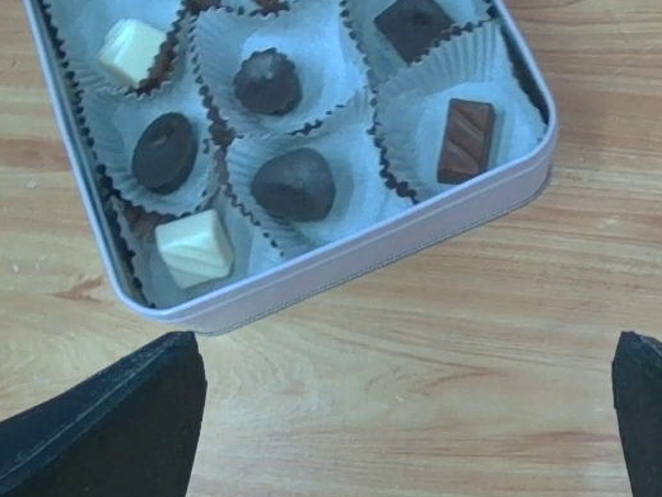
1. Estimate the distance that separates the surface at (350,424) and the surface at (550,342). (Unit: centimeters) Digits only.
9.1
2. The surface at (23,289) is how far from the surface at (458,70)? (Unit: centimeters) Digits only.
22.4
3. How far is the surface at (629,166) from me, looking through this camera? (Unit: centimeters) Digits only.
34.5
4. How far is the surface at (458,70) from me, looking through this camera? (Unit: centimeters) Digits only.
35.2
